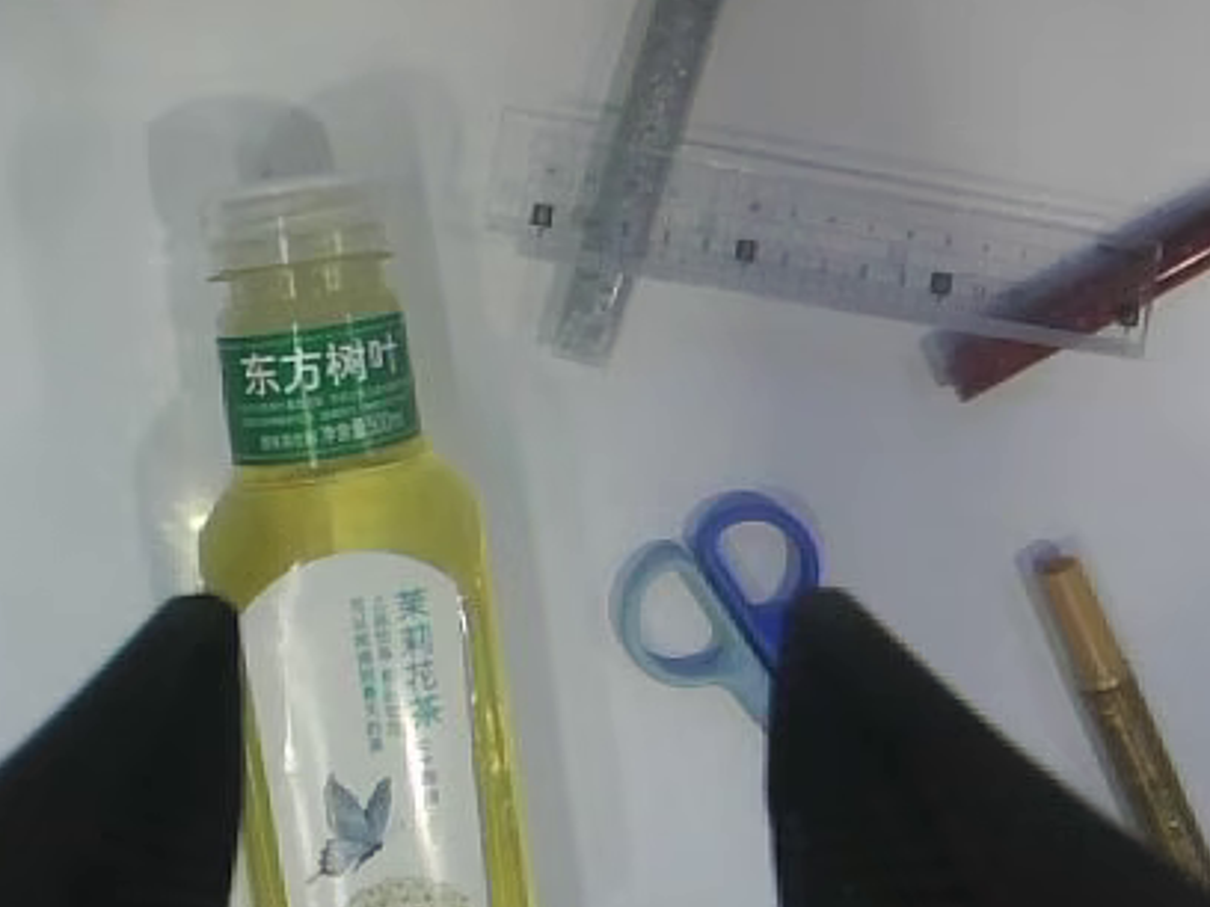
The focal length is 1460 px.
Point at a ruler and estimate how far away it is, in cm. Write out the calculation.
Location: (825, 226)
Edges: (810, 303), (836, 151)
Size in pixels = √((836 − 810)² + (303 − 151)²) = 154 px
Physical size ≈ 3.8 cm
Depth = focal length × physical size ÷ size in pixels = 1460 × 3.8 ÷ 154 = 36.0 cm
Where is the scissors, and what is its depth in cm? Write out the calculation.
Location: (748, 626)
Edges: (679, 684), (751, 493)
Size in pixels = √((751 − 679)² + (684 − 493)²) = 204 px
Physical size ≈ 5.0 cm
Depth = focal length × physical size ÷ size in pixels = 1460 × 5.0 ÷ 204 = 35.8 cm
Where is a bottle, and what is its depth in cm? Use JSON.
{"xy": [345, 537], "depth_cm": 28.8}
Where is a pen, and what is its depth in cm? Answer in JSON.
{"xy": [1110, 692], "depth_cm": 36.9}
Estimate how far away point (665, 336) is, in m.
0.358
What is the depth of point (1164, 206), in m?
0.376
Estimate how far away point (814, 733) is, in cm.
10.6
